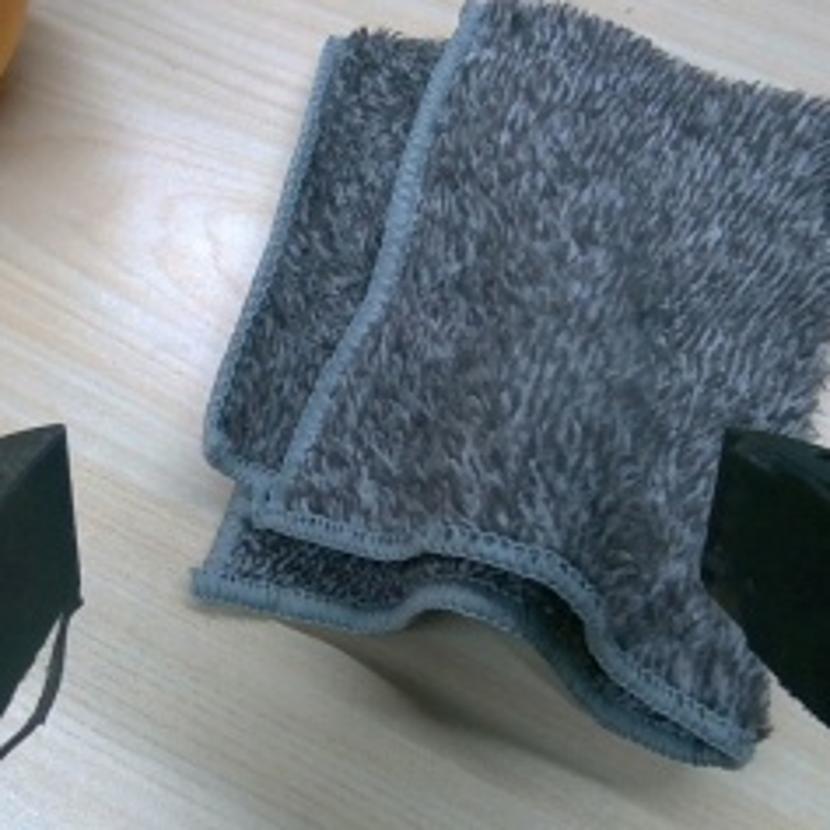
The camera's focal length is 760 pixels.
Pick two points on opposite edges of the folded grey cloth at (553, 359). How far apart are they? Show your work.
True span: about 11.6 cm
Edge pixels: (261, 263), (766, 430)
Span in pixels = sqrt((766 - 261)^2 + (430 - 263)^2) = 532 px
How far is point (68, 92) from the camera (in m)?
0.21
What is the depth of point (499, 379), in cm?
13.7
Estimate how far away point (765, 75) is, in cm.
22.1
